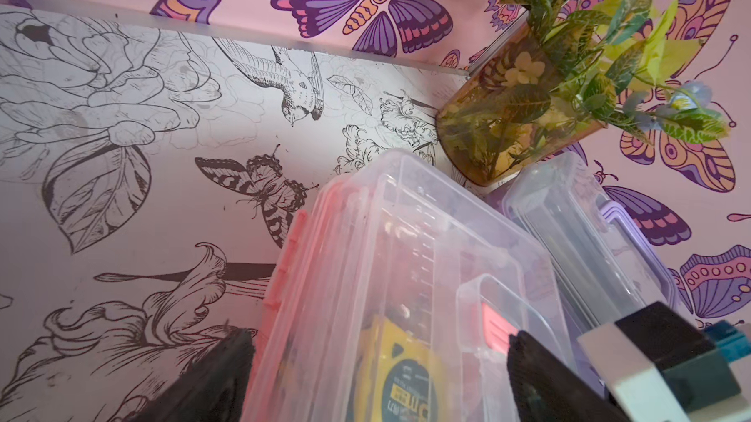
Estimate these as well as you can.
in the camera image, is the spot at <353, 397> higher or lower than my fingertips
lower
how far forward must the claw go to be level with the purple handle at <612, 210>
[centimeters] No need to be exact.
21 cm
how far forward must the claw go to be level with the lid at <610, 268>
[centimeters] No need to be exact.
15 cm
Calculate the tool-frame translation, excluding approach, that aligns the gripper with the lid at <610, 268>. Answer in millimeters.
222 mm right; 100 mm down
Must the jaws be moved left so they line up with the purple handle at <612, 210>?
no
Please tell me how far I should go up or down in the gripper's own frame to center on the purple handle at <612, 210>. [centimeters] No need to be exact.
8 cm down
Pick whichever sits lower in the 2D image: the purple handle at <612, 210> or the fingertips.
the fingertips
